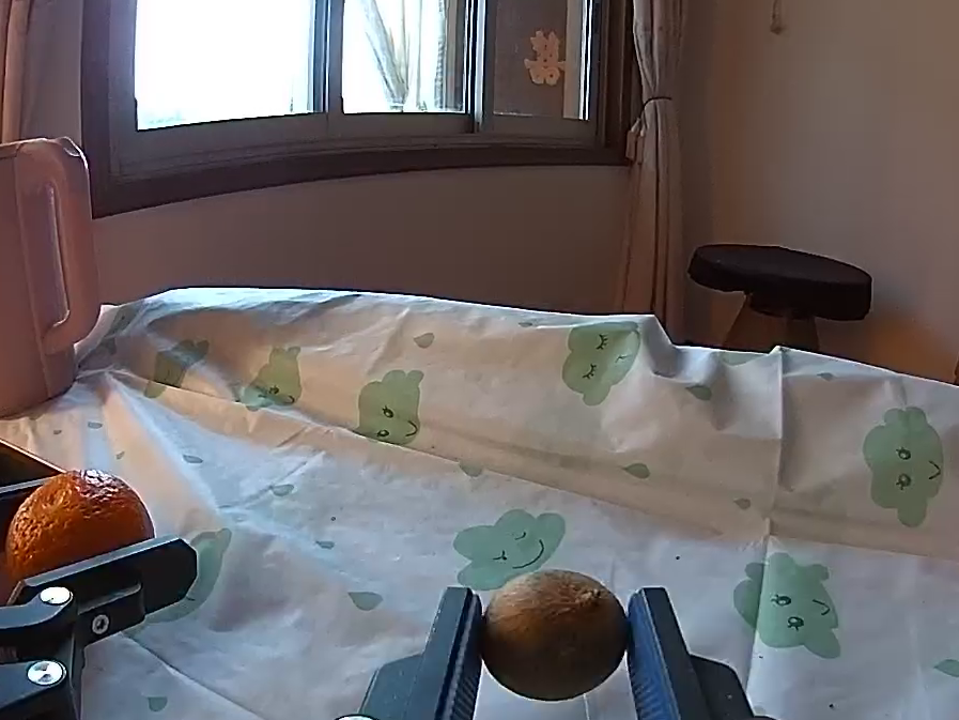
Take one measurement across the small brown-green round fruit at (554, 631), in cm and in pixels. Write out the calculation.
Actual size ~ 2.4 cm
Opposite edges: (547, 700), (561, 570)
Apparent size = sqrt((561 - 547)**2 + (700 - 570)**2) = 131 px
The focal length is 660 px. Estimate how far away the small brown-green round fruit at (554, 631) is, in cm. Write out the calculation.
Distance from the camera = focal length * actual size / apparent size = 660 * 2.4 / 131 = 12.1 cm
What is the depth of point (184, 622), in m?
0.225
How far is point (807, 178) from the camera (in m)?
2.139
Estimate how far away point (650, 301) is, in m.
2.319
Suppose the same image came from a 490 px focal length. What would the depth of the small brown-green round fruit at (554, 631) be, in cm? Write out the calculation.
Distance from the camera = focal length * actual size / apparent size = 490 * 2.4 / 131 = 9.0 cm
